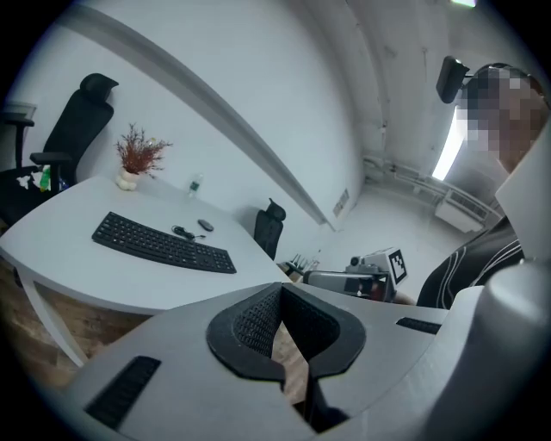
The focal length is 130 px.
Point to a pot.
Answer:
(127,181)

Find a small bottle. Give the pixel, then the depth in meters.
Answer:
[195,184], 0.900 meters

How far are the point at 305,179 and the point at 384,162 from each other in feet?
6.107

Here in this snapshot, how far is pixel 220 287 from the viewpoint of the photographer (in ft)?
1.121

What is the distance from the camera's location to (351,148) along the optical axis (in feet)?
6.175

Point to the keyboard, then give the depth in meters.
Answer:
(164, 243), 0.307 meters

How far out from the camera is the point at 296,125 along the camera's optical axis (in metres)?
1.100

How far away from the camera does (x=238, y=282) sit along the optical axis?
41.5 cm

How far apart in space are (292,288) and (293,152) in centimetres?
135.8

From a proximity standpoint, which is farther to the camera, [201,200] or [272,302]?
[201,200]

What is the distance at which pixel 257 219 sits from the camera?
1.117 m

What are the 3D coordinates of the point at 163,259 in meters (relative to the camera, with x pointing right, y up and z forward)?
(-0.297, -0.101, 0.263)

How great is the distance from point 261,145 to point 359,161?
2190 mm

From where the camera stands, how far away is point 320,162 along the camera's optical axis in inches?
61.19

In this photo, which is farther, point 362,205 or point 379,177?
point 362,205

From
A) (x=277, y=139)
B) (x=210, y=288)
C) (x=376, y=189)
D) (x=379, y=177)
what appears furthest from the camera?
(x=376, y=189)

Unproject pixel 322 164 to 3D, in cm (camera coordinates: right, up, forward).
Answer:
(57.9, 74.3, 158.6)

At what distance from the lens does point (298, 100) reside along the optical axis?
97.0cm

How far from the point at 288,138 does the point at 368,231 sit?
2586mm

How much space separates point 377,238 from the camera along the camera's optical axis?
2380 millimetres
